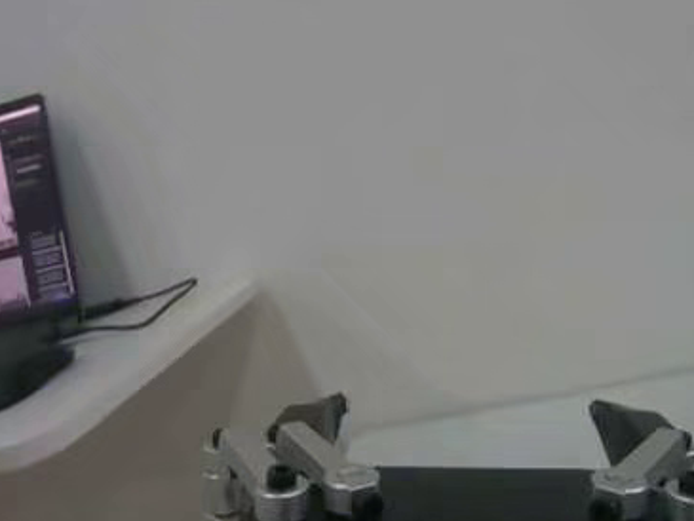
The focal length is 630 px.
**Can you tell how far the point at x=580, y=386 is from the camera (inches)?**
26.7 in.

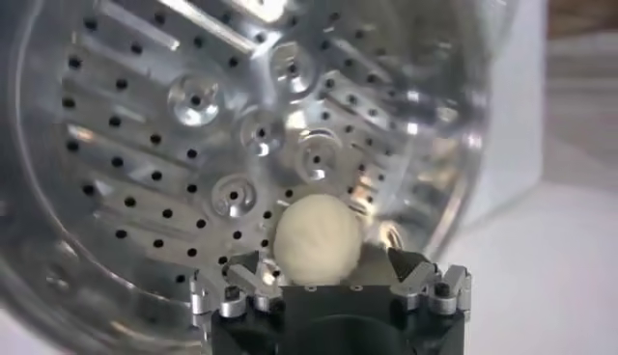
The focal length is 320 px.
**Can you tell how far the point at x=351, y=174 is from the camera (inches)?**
11.1 in.

